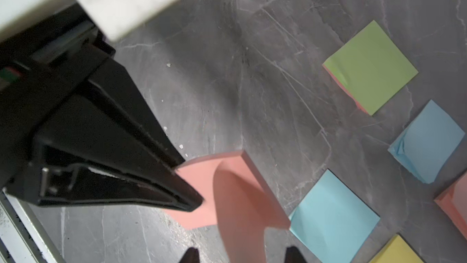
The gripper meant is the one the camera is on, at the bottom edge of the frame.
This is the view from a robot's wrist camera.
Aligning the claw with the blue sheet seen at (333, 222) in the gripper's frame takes 107 millimeters to the right and 113 millimeters down.
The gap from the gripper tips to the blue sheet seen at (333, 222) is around 200 millimeters.
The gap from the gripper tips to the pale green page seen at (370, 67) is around 251 millimeters.
